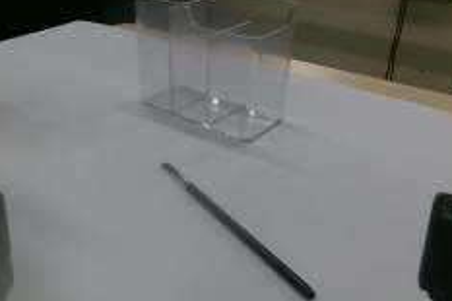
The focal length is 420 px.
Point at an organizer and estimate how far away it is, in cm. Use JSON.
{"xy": [214, 33], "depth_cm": 31.5}
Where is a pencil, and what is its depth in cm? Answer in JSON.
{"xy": [295, 280], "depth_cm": 21.7}
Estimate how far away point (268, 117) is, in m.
0.352
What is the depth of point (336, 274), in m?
0.225
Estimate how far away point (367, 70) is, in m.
1.460
